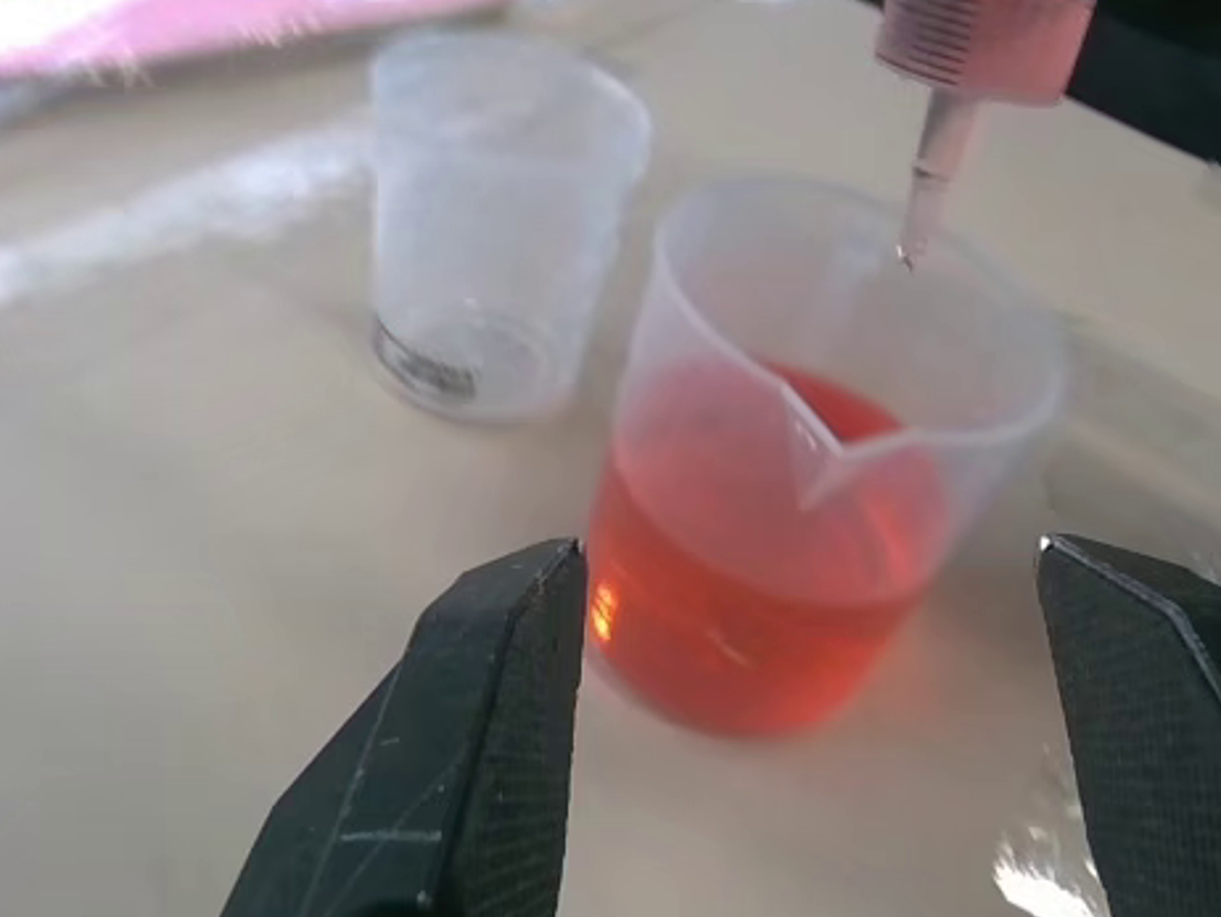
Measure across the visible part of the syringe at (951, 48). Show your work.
Actual size ≈ 3.9 cm
Opposite edges: (881, 28), (1066, 81)
Apparent size = √((1066 - 881)² + (81 - 28)²) = 192 px
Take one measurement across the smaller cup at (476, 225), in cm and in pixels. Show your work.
Actual size ≈ 6.6 cm
Opposite edges: (376, 225), (619, 225)
Apparent size = 619 - 376 = 243 px
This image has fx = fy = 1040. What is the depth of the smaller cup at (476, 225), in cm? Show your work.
Depth = focal length · actual size / apparent size = 1040 · 6.6 / 243 = 28.2 cm
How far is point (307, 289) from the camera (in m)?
0.326
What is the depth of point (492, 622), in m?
0.075
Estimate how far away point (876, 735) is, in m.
0.260
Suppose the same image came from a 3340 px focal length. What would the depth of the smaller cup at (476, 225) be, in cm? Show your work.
Depth = focal length · actual size / apparent size = 3340 · 6.6 / 243 = 90.7 cm
